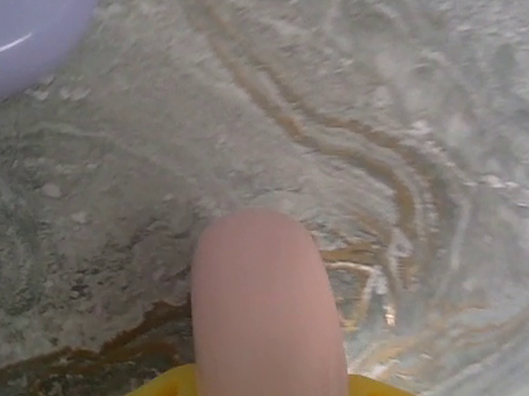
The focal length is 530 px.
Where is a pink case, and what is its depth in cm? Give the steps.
Position in the image: (266, 328)
Edge pixels: (196, 374), (345, 360)
Span in pixels = √((345 - 196)² + (374 - 360)²) = 150 px
Actual span ≈ 1.9 cm
Depth = focal length · actual span / span in pixels = 530 · 1.9 / 150 = 6.7 cm
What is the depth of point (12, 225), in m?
0.093
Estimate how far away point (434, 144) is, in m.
0.144
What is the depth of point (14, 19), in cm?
7.6
